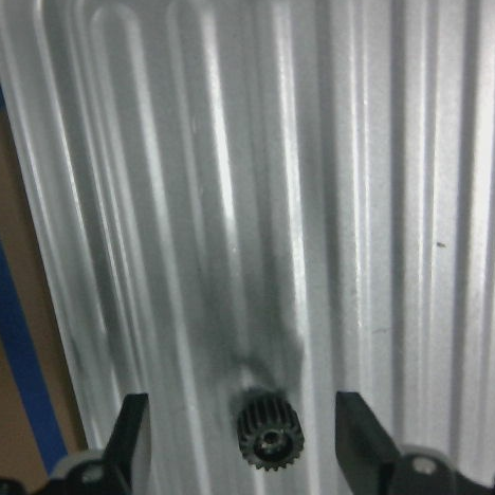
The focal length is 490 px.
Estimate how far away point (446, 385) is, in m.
0.17
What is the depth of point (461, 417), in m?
0.17
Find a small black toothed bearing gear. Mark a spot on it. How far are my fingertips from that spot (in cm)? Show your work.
Where the fingertips would meet: at (242, 421), depth ≈ 16.0 cm
Small black toothed bearing gear: at (270, 431), depth ≈ 16.1 cm
Forward = object depth − fingertip depth = 16.1 − 16.0 = 0.1 cm
Right of the fingertips ≈ 0.9 cm
Down from the fingertips ≈ 0.4 cm
Distance = √(forward² + right² + down²) = √(0.1² + 0.9² + 0.4²) = 1.0 cm
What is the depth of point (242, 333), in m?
0.16
